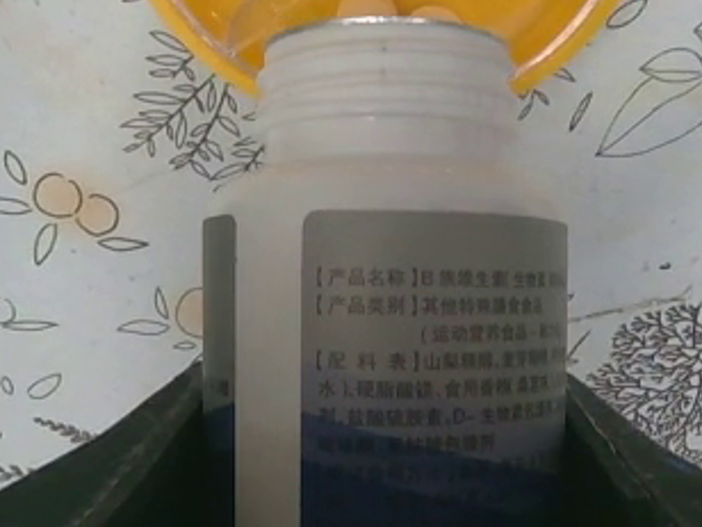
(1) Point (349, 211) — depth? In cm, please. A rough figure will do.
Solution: 10
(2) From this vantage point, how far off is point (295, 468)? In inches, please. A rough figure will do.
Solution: 4
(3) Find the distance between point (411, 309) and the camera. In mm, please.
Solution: 102
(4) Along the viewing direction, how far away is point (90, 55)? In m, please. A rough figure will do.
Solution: 0.16
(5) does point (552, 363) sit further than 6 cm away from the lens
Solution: Yes.
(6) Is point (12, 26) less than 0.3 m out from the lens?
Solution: Yes.
